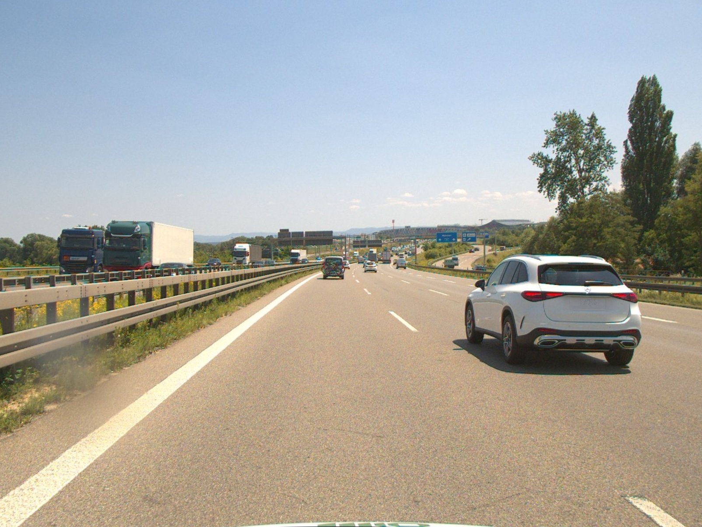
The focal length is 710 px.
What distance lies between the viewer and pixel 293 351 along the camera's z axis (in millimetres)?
12018

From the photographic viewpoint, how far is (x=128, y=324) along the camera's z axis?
11411 mm

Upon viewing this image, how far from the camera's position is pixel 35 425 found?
21.3ft

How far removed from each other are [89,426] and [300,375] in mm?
3455

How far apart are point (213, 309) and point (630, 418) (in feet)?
45.9

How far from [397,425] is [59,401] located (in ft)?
12.0

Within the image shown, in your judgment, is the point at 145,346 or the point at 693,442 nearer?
the point at 693,442

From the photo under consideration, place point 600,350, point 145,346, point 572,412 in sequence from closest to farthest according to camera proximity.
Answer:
point 572,412 < point 600,350 < point 145,346

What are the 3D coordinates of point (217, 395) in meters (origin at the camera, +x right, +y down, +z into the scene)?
(-1.51, 1.43, 8.04)

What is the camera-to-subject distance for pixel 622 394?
8.48m

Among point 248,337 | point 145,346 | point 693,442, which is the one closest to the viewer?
point 693,442

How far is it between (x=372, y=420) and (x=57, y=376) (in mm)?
4307

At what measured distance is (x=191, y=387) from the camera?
8553mm

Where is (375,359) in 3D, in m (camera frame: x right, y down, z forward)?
(0.38, 1.44, 11.23)

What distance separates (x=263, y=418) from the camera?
6.96m

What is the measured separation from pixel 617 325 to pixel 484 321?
13.6 feet

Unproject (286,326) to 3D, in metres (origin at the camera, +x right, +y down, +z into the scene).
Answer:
(-1.52, 1.41, 16.61)

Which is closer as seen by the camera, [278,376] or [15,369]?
[15,369]

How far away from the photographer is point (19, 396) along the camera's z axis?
7.47 m

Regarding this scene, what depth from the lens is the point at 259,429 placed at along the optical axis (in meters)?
6.51

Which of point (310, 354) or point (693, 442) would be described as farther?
point (310, 354)

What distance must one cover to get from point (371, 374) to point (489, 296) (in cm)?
363

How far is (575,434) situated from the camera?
6.49m
